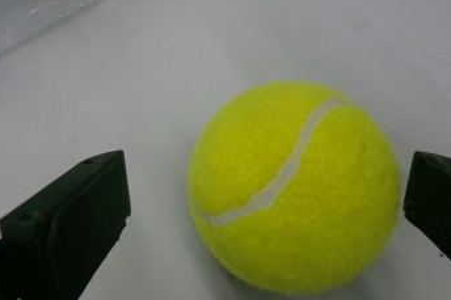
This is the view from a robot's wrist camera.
Ignore everything else; how wide is the tennis ball at (294, 170)? Use a full sentence. Answer: Width-wise, the tennis ball at (294, 170) comes in at 5.8 cm.
